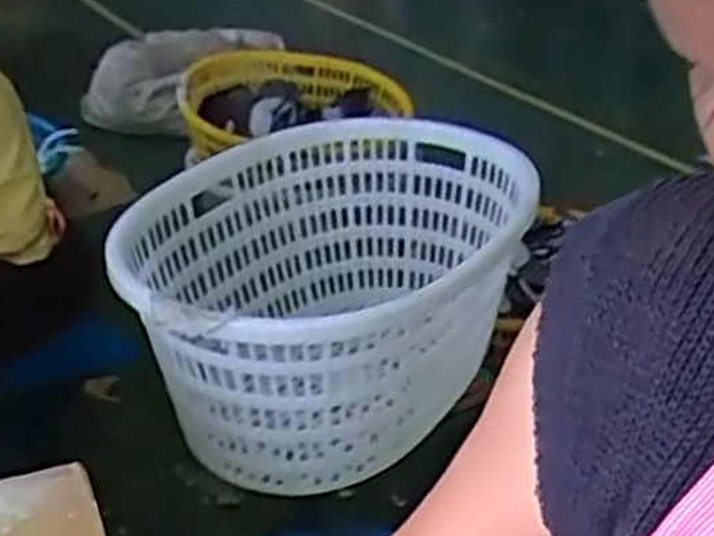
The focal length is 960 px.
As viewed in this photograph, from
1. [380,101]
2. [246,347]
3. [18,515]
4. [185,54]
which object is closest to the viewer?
[18,515]

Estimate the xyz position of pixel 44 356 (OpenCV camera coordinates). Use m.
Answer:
(-0.435, 0.124, 1.368)

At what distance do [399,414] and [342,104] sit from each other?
3.873 ft

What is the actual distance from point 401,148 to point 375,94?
872mm

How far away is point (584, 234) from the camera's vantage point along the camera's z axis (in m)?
0.317

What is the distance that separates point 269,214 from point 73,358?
357mm

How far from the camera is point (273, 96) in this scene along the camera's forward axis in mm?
2195

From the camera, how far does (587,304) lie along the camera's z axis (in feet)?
1.001

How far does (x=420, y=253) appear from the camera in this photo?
5.033ft

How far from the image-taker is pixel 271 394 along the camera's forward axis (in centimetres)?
111.9

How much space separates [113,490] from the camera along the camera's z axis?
1.917 m

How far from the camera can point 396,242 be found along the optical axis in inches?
60.32

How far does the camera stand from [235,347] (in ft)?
3.444

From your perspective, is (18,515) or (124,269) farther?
(124,269)

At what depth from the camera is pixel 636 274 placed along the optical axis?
29.3 cm

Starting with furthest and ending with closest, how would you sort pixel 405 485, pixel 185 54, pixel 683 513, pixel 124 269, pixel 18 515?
pixel 185 54, pixel 405 485, pixel 124 269, pixel 18 515, pixel 683 513

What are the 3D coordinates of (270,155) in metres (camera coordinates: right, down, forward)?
(-0.126, -0.164, 1.407)

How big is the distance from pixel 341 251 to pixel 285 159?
195mm

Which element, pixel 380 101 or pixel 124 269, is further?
pixel 380 101

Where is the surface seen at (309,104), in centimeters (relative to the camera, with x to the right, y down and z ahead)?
(-10.9, -37.6, 221.9)

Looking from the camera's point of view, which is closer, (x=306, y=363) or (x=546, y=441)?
(x=546, y=441)

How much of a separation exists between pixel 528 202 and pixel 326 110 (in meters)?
1.075

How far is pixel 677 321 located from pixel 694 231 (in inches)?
1.14
